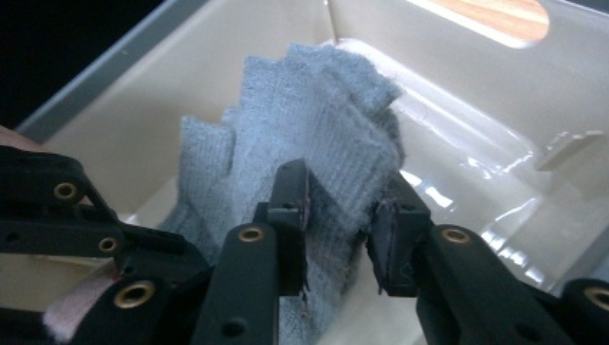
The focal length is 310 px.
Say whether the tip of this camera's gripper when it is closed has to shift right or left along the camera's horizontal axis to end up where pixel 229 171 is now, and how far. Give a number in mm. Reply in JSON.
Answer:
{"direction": "left", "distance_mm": 44}

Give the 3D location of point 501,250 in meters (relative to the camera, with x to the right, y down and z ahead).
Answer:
(0.097, 0.039, 0.153)

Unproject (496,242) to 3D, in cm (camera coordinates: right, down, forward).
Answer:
(9.5, 3.5, 15.4)

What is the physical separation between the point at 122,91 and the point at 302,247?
0.142 m

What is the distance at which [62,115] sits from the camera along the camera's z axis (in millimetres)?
152

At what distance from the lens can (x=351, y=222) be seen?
9.2 cm

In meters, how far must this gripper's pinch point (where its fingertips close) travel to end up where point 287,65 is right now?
0.057

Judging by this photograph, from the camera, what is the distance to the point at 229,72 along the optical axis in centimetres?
19.7

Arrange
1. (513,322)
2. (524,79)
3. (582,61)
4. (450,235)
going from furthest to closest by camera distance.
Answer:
1. (524,79)
2. (582,61)
3. (450,235)
4. (513,322)

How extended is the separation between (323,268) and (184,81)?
14.0cm

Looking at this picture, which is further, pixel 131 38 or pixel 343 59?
pixel 131 38

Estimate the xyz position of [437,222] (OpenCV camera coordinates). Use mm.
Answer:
(70, 26, 163)

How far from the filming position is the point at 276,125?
12.7 cm

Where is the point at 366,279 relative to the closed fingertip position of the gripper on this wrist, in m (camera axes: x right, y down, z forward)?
(0.023, 0.048, 0.046)

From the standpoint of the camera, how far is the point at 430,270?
0.066 m

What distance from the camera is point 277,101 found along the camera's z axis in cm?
13.1

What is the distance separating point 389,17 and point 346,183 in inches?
5.30

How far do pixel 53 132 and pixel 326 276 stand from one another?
0.500 feet

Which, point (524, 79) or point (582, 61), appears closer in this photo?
point (582, 61)

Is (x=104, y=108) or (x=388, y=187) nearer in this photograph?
(x=388, y=187)

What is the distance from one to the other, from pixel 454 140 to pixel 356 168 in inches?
4.50

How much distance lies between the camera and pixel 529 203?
6.17 inches

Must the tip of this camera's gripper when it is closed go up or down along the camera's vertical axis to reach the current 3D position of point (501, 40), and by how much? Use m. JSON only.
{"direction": "up", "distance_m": 0.066}

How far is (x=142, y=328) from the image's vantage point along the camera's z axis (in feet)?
0.154

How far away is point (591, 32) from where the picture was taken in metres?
0.111

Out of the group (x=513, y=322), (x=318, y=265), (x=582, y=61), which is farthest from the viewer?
(x=582, y=61)

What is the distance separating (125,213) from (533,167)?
245 mm
